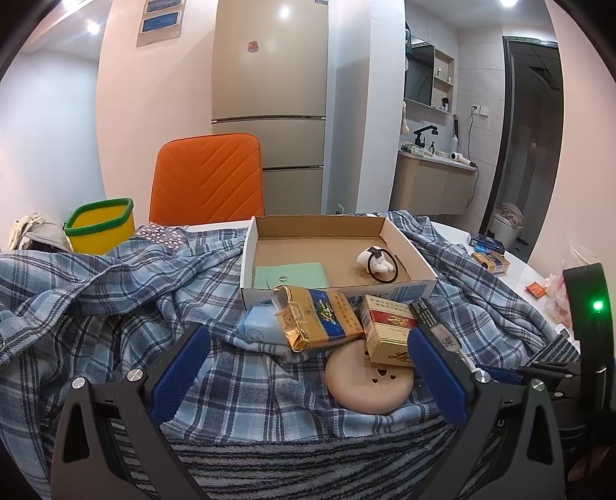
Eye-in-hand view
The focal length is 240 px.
The point at (228, 409) appears at a camera distance of 160 mm.
The z-distance from the camera to the gold-and-blue soft cigarette pack at (319, 317) is 193 mm.
The range from the camera to the red-and-gold pack at (389, 327) is 195 mm.
In the real scene, the gold-and-blue soft cigarette pack at (319, 317) and the red-and-gold pack at (389, 327) are separated by 64 mm, point to point.
The camera's distance to the round tan disc at (369, 384) comes out to 172 mm.
The camera's distance to the point at (352, 415) comes out to 149 mm.
The depth at the shallow cardboard box at (389, 234) is 395 mm.
Relative to the camera, the point at (447, 429) sits at a depth of 129 mm.
